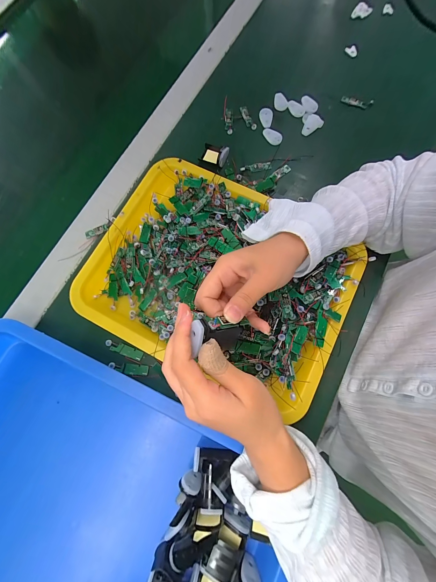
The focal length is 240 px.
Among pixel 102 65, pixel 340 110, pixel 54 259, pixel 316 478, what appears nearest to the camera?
pixel 316 478

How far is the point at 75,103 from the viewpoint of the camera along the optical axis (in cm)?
122.0

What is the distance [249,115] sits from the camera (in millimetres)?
404

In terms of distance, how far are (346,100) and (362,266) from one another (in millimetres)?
323

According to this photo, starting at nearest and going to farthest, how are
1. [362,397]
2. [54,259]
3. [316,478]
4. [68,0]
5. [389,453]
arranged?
[316,478], [389,453], [362,397], [54,259], [68,0]

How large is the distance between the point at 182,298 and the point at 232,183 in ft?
0.59

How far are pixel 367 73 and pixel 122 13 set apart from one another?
0.96 metres

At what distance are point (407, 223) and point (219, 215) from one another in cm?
21.9

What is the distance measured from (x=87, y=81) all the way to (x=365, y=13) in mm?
1202

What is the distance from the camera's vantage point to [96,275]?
1.065 feet

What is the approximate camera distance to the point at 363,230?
267mm

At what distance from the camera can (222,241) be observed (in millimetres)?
307

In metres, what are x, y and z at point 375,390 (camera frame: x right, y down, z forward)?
(0.172, 0.109, 0.257)

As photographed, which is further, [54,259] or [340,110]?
[340,110]

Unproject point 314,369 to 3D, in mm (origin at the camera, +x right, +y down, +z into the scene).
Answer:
(114, 92, 277)

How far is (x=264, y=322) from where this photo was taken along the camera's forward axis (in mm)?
219

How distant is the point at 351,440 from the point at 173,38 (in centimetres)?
142.9

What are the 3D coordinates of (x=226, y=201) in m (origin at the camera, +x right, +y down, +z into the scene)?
(0.012, -0.126, 0.332)

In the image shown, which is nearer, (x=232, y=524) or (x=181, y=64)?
(x=232, y=524)

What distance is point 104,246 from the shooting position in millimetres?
321

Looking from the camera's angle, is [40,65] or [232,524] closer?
[232,524]

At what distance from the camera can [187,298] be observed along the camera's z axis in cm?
31.1

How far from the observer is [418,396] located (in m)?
0.21
